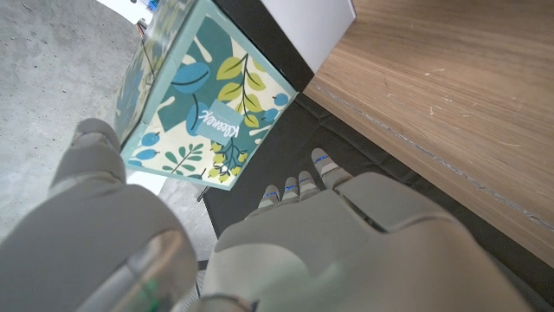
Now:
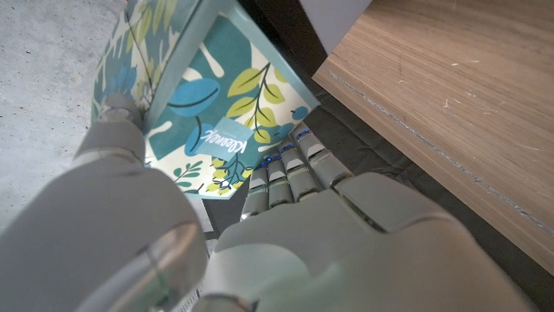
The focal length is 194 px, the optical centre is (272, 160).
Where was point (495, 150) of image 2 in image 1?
[485, 151]
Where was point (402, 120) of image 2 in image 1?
[399, 133]
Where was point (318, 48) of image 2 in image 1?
[304, 66]
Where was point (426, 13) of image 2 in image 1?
[393, 33]
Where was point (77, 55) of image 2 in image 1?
[104, 91]
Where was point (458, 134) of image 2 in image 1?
[450, 140]
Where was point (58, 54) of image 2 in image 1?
[88, 91]
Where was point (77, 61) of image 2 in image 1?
[104, 96]
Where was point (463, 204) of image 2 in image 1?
[478, 217]
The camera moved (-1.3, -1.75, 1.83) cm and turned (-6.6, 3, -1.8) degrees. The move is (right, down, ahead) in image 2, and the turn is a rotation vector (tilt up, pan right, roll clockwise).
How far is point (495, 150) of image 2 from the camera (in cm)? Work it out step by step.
Match in image 1: (485, 151)
Lens distortion: small
Corrected for the turn = (485, 151) rotated by (6.6, -3, 1.8) degrees = (466, 136)
Parallax in x = 466 - 495 = -29 px
Pixels from centre = 466 - 272 = 194 px
Depth = (focal length * move right - pixels from centre * move ahead) / parallax = (194 * (-1.3) - 194 * 1.83) / (-29) = (-252.2 - 355.02) / (-29) = -607.22 / (-29) = 20.9 cm
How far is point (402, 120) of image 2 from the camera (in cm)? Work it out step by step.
Match in image 1: (399, 133)
Lens distortion: small
Corrected for the turn = (399, 133) rotated by (6.6, -3, 1.8) degrees = (389, 115)
Parallax in x = 389 - 402 = -13 px
Pixels from centre = 389 - 272 = 117 px
Depth = (focal length * move right - pixels from centre * move ahead) / parallax = (194 * (-1.3) - 117 * 1.83) / (-13) = (-252.2 - 214.11) / (-13) = -466.31 / (-13) = 35.9 cm
